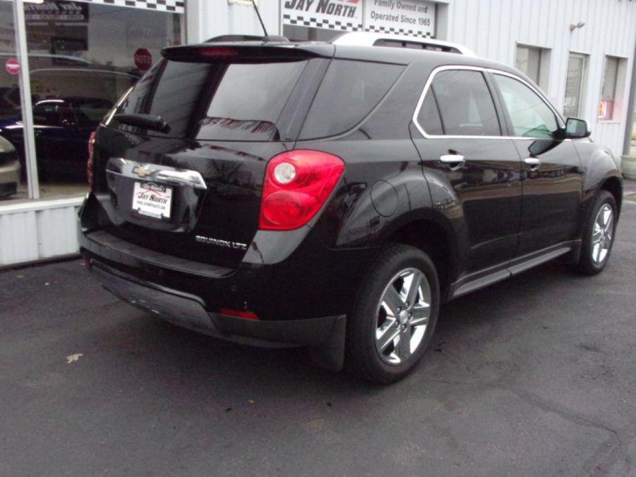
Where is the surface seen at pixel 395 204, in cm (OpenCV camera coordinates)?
(40, -18, 347)

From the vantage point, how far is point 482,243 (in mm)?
4284

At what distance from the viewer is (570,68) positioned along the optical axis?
43.0 feet

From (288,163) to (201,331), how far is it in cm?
93

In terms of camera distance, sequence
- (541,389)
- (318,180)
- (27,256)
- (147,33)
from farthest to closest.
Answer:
(147,33) > (27,256) > (541,389) > (318,180)

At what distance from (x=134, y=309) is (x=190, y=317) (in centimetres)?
182

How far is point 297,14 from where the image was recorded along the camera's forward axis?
805 cm

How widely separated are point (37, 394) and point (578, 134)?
4.12 meters

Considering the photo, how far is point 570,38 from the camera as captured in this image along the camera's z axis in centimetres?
1257

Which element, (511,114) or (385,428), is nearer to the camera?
(385,428)

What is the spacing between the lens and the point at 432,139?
386 cm

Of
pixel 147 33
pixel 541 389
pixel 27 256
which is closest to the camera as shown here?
pixel 541 389

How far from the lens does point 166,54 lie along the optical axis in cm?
392

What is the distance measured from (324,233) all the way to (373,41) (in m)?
2.34

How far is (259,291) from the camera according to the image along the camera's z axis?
3.09 m

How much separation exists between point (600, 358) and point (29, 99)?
5167mm

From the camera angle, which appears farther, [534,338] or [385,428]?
[534,338]

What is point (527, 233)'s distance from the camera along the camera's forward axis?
15.6ft

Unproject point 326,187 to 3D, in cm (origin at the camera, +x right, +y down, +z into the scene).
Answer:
(4, -24, 316)

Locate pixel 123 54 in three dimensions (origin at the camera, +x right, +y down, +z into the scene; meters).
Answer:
(-1.96, -1.86, 6.96)

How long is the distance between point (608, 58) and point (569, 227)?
34.5ft

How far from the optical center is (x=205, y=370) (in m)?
3.93
